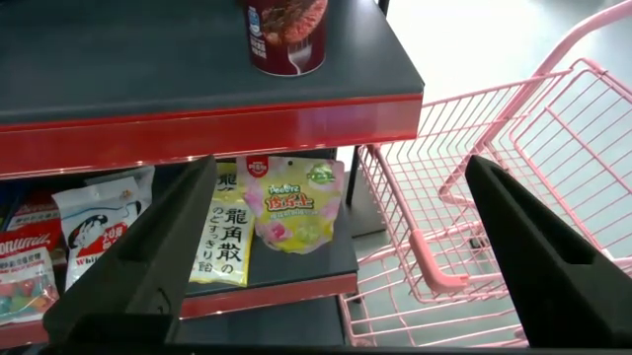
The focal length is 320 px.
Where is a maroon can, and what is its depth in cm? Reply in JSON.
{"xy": [286, 21], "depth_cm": 24.1}
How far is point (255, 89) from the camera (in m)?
0.266
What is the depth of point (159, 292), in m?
0.078
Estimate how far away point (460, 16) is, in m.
2.094
